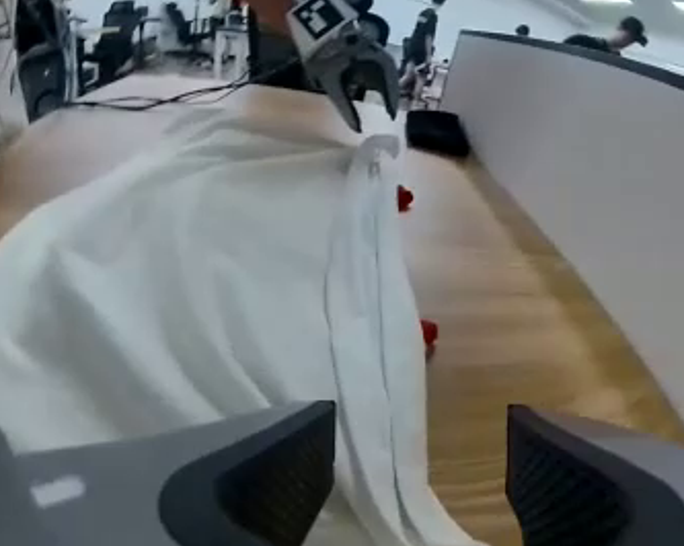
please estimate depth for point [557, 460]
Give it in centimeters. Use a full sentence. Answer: Along the camera's viewing axis, point [557, 460] is 5.5 cm out.
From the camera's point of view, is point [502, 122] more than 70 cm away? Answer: no
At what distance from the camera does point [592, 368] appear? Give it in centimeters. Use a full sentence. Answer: The depth at point [592, 368] is 19.8 cm.
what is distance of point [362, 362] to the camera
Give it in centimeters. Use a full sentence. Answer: From where the picture was taken, point [362, 362] is about 18.4 cm away.
